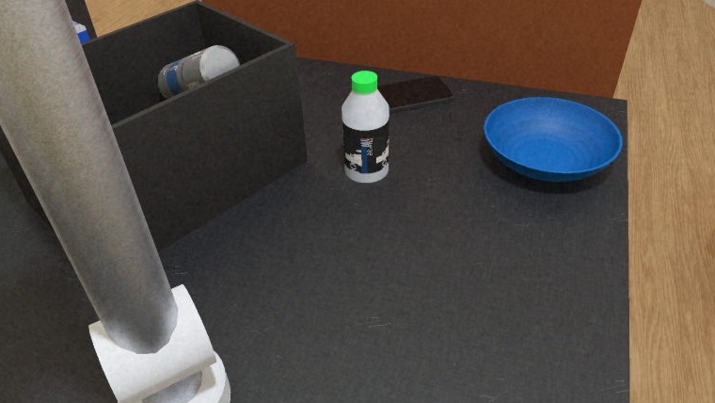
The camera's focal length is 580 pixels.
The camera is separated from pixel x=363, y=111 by 68 centimetres.
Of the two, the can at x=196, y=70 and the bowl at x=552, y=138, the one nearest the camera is the can.
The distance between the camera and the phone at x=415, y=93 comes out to 89 centimetres.
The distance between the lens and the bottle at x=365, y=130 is 69 centimetres.
